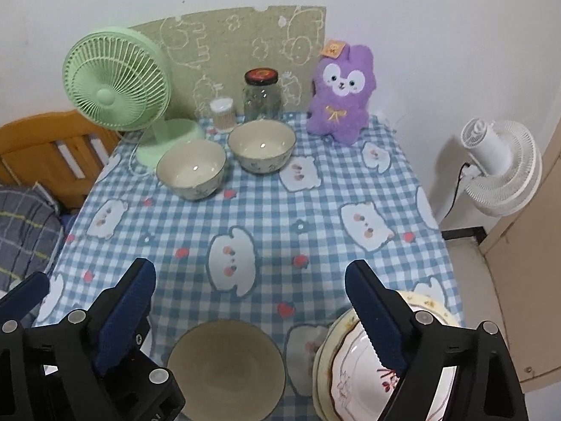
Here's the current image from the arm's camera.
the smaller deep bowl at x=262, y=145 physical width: 4.8 inches.
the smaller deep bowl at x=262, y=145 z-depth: 20.8 inches.
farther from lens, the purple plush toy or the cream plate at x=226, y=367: The purple plush toy.
